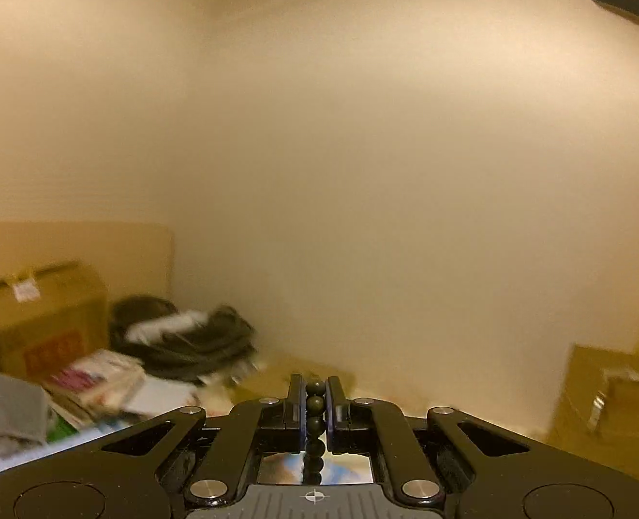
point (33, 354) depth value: 716 mm
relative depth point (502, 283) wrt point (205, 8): -318 mm
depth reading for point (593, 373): 645 mm
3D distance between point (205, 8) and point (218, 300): 1492 mm
